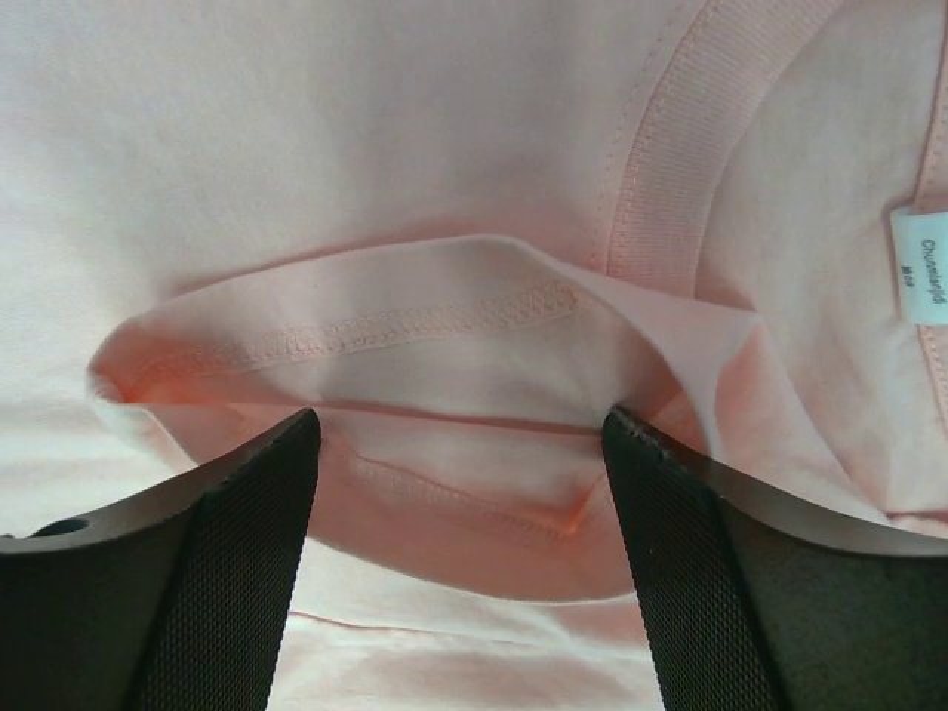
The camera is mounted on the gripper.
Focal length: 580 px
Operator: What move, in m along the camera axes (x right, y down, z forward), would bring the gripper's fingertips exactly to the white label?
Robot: (0.094, -0.044, -0.033)
